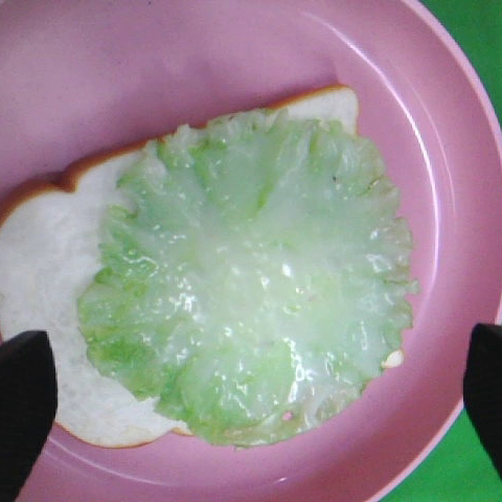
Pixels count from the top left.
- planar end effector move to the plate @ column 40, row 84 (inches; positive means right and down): [-2.6, -2.3]
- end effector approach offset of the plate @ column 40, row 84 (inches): 2.5
